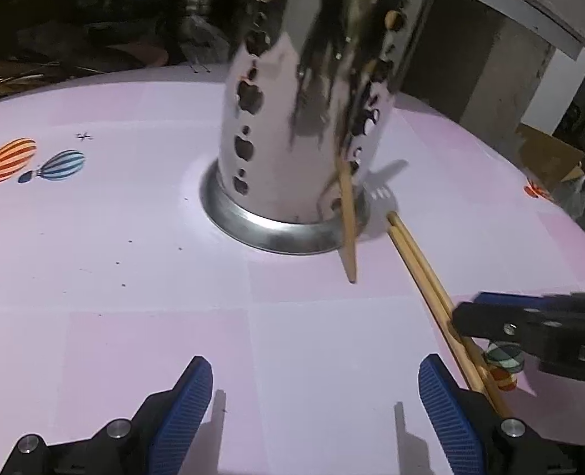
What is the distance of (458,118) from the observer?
0.484m

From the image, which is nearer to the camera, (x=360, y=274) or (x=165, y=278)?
(x=165, y=278)

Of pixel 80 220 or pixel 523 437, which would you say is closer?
pixel 523 437

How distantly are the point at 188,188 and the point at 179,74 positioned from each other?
0.214m

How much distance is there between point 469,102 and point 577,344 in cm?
48.5

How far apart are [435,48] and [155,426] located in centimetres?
66.4

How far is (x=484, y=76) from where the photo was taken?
0.422 meters

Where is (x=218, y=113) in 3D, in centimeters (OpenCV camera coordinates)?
(-7.3, -12.3, 31.6)

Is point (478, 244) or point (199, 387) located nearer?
point (199, 387)

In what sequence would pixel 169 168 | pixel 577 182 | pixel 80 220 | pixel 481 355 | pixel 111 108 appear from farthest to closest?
pixel 577 182
pixel 111 108
pixel 169 168
pixel 80 220
pixel 481 355

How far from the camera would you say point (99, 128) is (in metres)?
0.274

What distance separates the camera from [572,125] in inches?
126.24

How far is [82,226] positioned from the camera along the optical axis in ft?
0.638

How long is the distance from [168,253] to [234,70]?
4.27 inches

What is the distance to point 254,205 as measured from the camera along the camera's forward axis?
0.666 feet

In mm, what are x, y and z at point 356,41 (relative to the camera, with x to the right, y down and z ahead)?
(26, -87, 130)

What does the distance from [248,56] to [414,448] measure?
8.00 inches

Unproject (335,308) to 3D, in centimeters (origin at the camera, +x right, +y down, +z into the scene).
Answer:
(2.3, 3.9, 18.4)

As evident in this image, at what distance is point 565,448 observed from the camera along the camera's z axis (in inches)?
2.11

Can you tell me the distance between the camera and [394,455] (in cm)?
12.9

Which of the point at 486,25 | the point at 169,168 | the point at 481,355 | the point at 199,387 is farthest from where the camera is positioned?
the point at 486,25

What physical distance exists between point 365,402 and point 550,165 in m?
1.077

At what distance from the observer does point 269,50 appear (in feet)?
0.456
